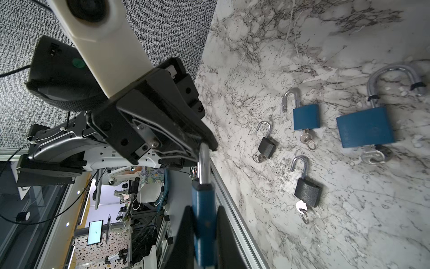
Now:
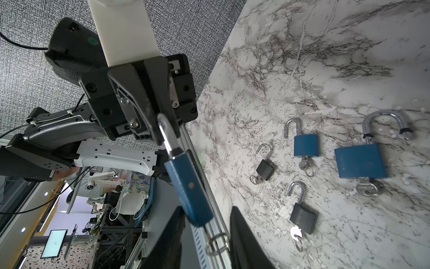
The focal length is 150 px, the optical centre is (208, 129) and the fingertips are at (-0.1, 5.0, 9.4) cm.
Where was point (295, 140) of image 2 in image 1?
[295, 113]
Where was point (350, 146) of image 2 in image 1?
[354, 112]
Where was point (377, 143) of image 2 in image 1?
[384, 104]
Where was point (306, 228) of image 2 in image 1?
[311, 202]
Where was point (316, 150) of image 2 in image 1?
[317, 121]
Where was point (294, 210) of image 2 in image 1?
[298, 184]
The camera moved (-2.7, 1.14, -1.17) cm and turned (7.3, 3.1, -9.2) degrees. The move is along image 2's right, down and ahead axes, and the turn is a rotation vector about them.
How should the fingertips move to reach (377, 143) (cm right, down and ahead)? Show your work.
In image 1: (384, 104)
Lens distortion: small
With the camera's turn undone = (384, 104) rotated by (-7.3, -3.1, 9.2) degrees = (366, 150)
Parallax in x = 366 - 377 = -11 px
Pixels from centre = 366 - 208 = 158 px
Depth = (focal length * move right - pixels from centre * move ahead) / parallax = (150 * (-2.7) - 158 * (-1.17)) / (-11) = (-405 - (-184.86)) / (-11) = -220.14 / (-11) = 20.0 cm
Right of the camera = (x - centre x) * depth / focal length = (377 - 208) * 20.0 / 150 = 22.5 cm
Down from the camera = (y - centre y) * depth / focal length = (143 - 129) * 20.0 / 150 = 1.9 cm
From the fingertips = (right, down, depth) - fingertips = (22.5, 1.9, 20.0) - (-0.1, 5.0, 9.4) = (22.6, -3.1, 10.6) cm
Would the fingertips close on that exact spot? no
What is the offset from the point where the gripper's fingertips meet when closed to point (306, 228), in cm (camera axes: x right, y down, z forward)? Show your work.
In image 1: (311, 202)
Lens distortion: small
With the camera's turn undone = (311, 202) rotated by (-7.3, -3.1, 9.2) degrees = (292, 240)
Parallax in x = 292 - 306 = -14 px
Pixels from centre = 292 - 208 = 84 px
Depth = (focal length * move right - pixels from centre * move ahead) / parallax = (150 * (-2.7) - 84 * (-1.17)) / (-14) = (-405 - (-98.28)) / (-14) = -306.72 / (-14) = 21.9 cm
Right of the camera ≈ 14.4 cm
Down from the camera ≈ 13.7 cm
From the fingertips = (right, down, depth) - fingertips = (14.4, 13.7, 21.9) - (-0.1, 5.0, 9.4) = (14.5, 8.7, 12.5) cm
Would the fingertips close on that exact spot? no
